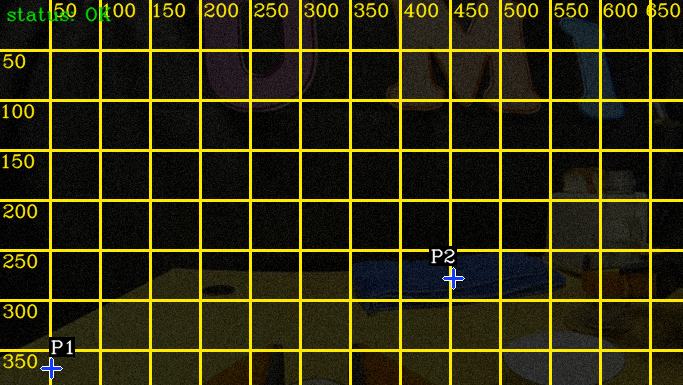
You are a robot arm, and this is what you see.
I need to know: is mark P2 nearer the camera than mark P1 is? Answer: no
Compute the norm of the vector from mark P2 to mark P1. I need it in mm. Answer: approx. 557 mm
